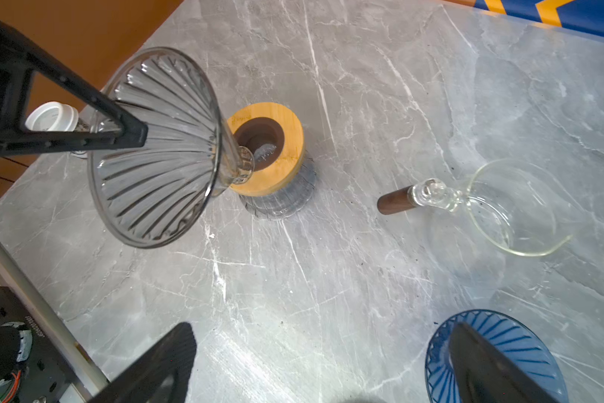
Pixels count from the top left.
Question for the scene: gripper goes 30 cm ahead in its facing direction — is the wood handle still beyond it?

nope

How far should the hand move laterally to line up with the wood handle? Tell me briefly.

Should be 7.2 cm to the right.

